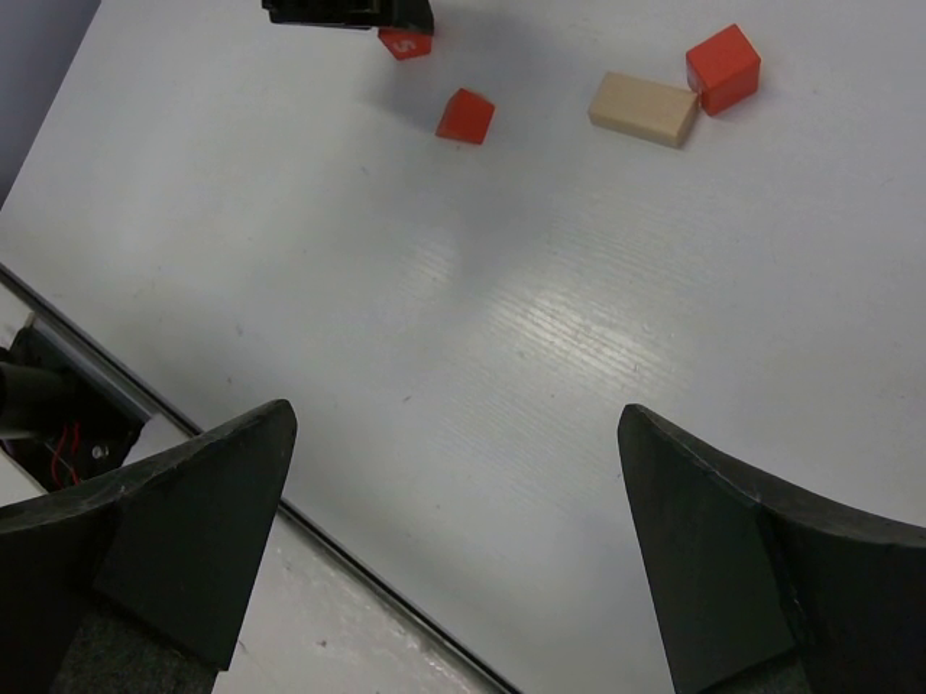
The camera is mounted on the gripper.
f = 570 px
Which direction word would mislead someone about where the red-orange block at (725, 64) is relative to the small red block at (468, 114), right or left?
Left
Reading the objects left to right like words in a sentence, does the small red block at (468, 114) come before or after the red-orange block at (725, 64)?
Before
